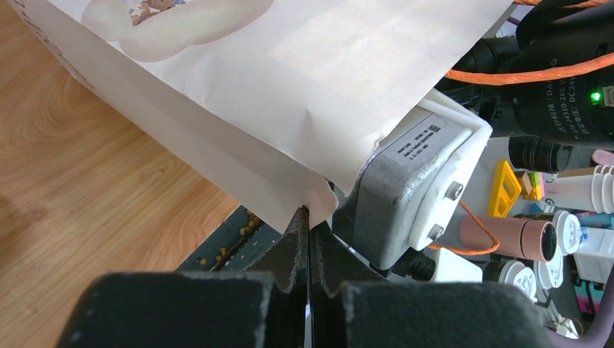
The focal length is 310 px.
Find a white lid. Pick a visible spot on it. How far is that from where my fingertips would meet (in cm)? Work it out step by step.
Where the fingertips would meet: pixel (309, 213), depth ≈ 14.9 cm
White lid: pixel (565, 221), depth ≈ 59.5 cm
Ahead = object depth - fingertip depth = 59.5 - 14.9 = 44.6 cm
Right of the fingertips ≈ 48.9 cm
Down from the fingertips ≈ 6.8 cm
Straight-line distance = sqrt(ahead^2 + right^2 + down^2) = sqrt(44.6^2 + 48.9^2 + 6.8^2) = 66.5 cm
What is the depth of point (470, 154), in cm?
9.1
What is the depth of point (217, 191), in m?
0.330
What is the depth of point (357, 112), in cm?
9.4
